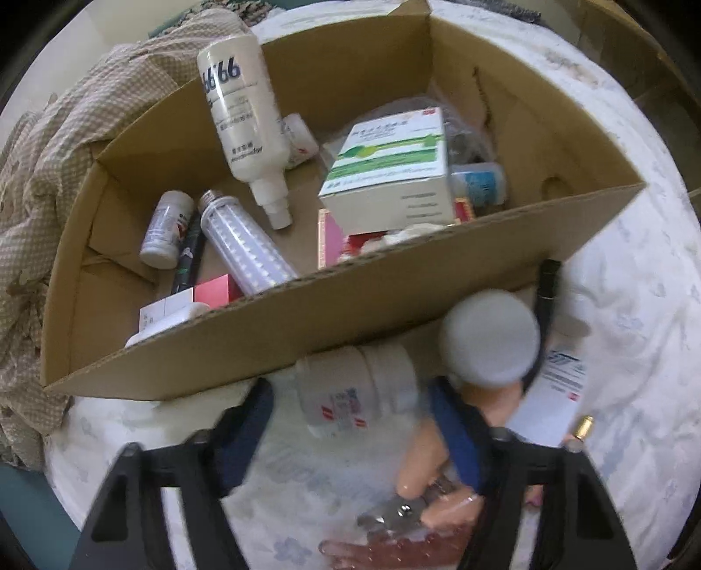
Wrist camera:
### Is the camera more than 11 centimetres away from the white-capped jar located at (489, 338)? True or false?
False.

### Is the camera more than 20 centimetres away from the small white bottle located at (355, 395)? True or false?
False.

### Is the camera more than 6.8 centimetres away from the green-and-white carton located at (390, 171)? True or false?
True.

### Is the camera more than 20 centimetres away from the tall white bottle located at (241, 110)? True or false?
False.

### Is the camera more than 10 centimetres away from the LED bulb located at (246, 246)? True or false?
True.

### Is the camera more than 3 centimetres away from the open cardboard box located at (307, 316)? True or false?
True.

